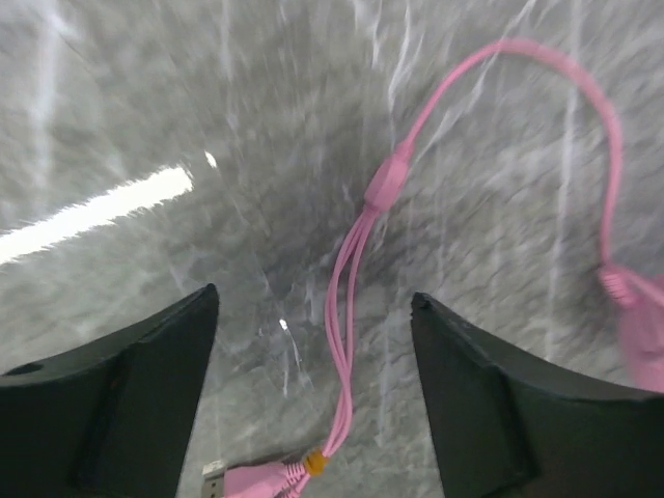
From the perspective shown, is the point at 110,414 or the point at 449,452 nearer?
the point at 110,414

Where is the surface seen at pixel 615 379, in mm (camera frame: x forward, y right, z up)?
(261, 185, -83)

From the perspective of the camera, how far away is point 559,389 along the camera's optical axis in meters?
0.064

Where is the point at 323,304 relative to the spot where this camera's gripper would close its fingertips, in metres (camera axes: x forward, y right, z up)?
(0.056, 0.002, -0.009)

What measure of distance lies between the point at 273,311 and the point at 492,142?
0.145 metres

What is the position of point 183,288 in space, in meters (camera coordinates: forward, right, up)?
(0.188, -0.069, -0.017)

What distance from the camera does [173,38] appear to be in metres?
0.173

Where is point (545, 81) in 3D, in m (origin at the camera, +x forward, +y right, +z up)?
(0.218, 0.116, 0.092)

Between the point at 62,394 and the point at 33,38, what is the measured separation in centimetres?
16.3

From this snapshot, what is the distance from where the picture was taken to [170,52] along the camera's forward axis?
0.568 feet

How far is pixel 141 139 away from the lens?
0.175 meters

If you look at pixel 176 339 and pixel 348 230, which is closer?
pixel 176 339

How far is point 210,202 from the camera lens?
186 mm

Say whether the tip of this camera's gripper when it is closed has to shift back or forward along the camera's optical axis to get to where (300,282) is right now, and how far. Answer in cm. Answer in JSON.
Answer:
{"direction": "forward", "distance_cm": 5.2}

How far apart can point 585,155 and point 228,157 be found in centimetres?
19.8

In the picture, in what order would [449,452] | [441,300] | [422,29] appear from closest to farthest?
[449,452], [422,29], [441,300]

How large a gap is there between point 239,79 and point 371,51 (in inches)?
2.55

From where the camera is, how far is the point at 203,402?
0.651ft

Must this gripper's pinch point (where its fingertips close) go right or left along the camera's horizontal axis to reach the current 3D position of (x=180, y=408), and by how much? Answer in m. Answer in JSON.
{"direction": "left", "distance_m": 0.037}

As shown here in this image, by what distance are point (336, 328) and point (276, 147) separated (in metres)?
0.094

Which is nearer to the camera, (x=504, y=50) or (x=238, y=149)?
(x=238, y=149)

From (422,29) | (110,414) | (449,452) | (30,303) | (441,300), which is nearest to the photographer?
(110,414)

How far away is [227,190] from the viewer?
0.187 m

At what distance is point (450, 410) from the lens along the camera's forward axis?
10.1cm

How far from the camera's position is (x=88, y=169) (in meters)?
0.172

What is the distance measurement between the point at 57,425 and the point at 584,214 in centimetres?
26.3

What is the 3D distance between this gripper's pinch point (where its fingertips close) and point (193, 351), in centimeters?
4.6
